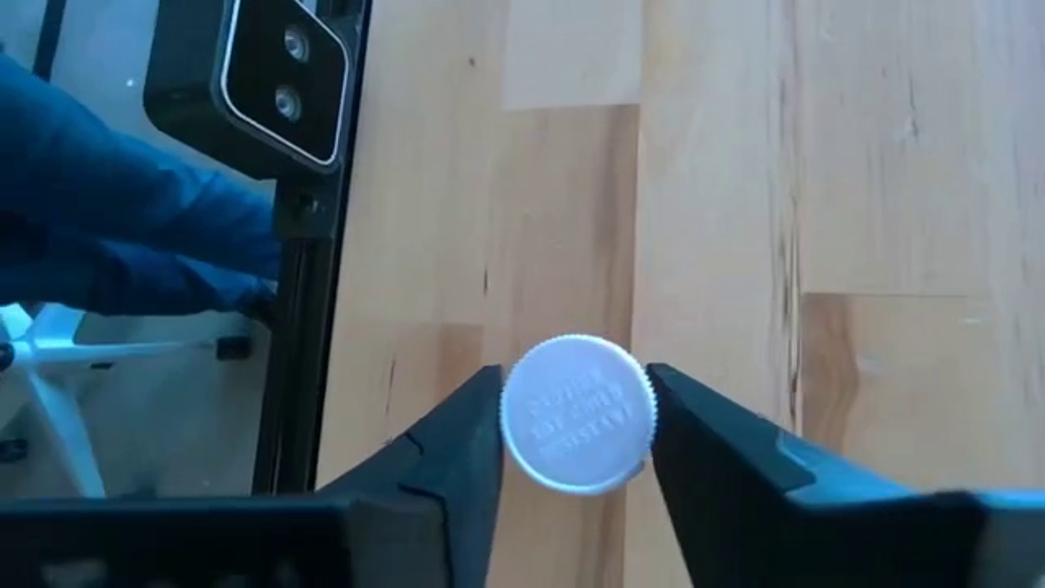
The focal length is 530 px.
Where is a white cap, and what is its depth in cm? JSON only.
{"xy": [578, 400], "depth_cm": 8.8}
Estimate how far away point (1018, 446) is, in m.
0.13
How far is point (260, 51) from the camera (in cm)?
13.7
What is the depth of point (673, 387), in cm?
9.2
